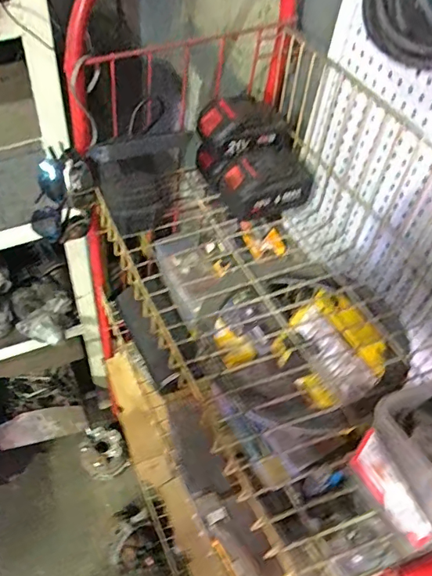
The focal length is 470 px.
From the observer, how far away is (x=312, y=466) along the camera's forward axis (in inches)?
26.13

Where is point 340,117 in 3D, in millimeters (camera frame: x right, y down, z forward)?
(144, -201, 663)

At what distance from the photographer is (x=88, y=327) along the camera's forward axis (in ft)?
3.570

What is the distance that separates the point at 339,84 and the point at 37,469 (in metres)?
1.213

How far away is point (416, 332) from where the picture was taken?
0.635 m

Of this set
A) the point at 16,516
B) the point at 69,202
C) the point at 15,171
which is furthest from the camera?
the point at 16,516

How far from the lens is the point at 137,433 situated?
956 mm

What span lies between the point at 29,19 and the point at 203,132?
10.22 inches

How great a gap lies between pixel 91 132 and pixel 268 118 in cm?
24.5

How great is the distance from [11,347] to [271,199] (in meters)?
0.694

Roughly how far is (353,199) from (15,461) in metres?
1.158

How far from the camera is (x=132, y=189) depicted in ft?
2.085

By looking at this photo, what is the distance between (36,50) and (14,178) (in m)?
0.198

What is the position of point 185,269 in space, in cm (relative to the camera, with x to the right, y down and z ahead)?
(-6.2, -2.6, 85.1)

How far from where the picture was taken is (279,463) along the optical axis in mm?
670

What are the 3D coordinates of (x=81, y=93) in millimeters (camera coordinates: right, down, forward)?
(-177, -242, 628)

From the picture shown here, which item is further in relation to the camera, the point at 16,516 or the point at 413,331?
the point at 16,516

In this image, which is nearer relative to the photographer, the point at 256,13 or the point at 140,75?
the point at 140,75

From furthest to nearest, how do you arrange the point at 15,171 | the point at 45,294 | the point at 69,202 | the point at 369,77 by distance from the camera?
the point at 45,294
the point at 15,171
the point at 69,202
the point at 369,77

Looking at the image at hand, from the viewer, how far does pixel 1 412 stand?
1.174m

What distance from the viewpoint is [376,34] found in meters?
0.429

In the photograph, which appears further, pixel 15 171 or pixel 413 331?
pixel 15 171

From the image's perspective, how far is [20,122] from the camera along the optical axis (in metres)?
0.728
